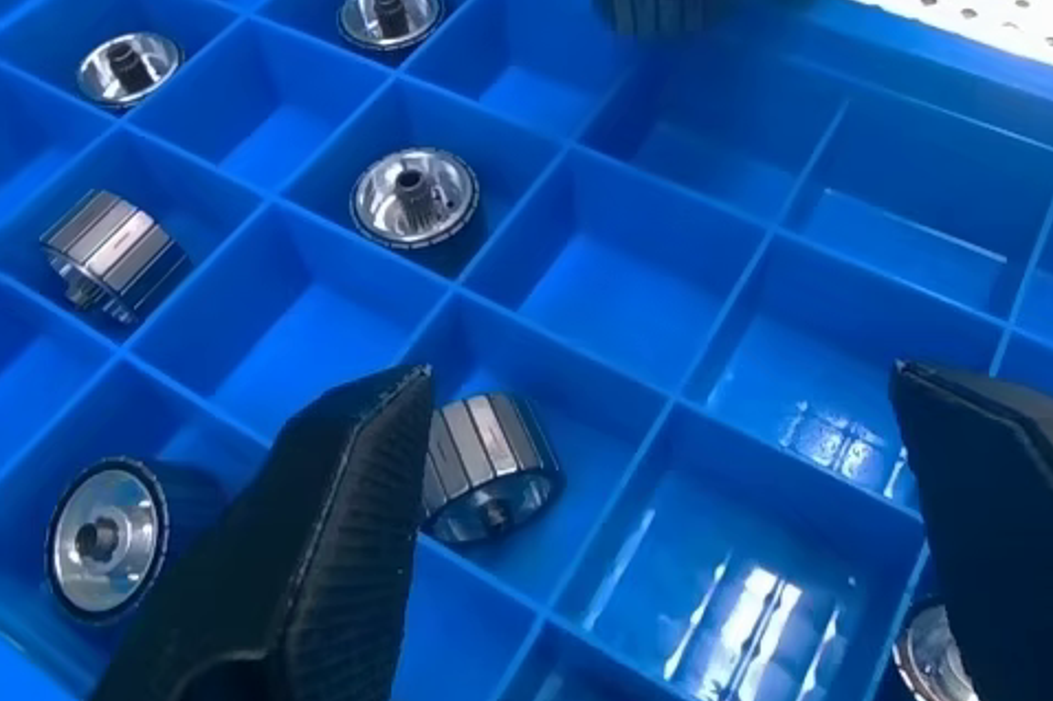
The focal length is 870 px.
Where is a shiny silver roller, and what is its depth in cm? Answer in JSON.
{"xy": [491, 464], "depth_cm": 18.3}
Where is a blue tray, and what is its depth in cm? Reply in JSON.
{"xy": [794, 201], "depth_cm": 21.4}
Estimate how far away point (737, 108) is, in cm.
24.5
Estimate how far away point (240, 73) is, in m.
0.256
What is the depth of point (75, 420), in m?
0.189
